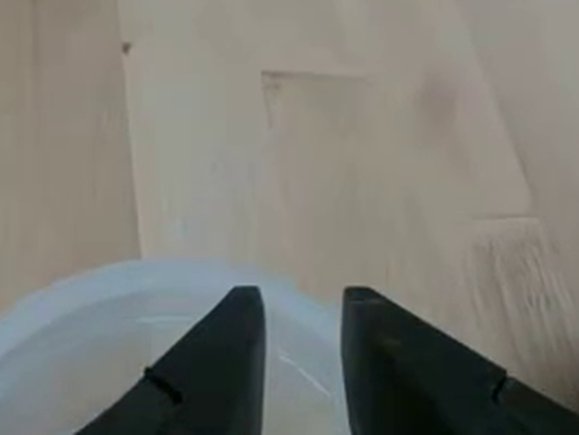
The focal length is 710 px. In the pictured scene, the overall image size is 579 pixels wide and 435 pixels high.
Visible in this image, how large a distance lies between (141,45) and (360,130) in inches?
3.12

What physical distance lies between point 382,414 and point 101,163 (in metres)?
0.141

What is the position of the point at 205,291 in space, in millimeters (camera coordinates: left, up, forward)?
(17, -15, 142)

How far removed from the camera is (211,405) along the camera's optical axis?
0.224ft

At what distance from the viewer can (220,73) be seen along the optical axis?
235 mm

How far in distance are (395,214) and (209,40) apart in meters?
0.086

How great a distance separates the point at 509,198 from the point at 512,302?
0.039 metres

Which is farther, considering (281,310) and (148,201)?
(148,201)

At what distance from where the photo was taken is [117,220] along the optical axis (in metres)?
0.199

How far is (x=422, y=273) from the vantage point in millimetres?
227

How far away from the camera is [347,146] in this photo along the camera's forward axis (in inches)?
9.45

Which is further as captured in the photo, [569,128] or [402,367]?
[569,128]

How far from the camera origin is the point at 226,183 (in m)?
0.217

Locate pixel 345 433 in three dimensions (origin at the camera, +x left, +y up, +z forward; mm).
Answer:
(-15, -58, 195)

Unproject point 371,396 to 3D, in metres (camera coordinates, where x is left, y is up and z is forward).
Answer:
(-0.010, -0.022, 0.090)

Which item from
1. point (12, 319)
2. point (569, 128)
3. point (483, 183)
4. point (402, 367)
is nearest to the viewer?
point (402, 367)

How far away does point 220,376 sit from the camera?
0.075 m

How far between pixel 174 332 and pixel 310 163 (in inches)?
3.85

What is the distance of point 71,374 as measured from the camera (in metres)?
0.142

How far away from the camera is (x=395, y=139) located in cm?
24.9

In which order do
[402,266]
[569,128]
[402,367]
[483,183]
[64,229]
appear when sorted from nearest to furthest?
1. [402,367]
2. [64,229]
3. [402,266]
4. [483,183]
5. [569,128]

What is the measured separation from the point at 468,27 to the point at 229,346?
24.0cm
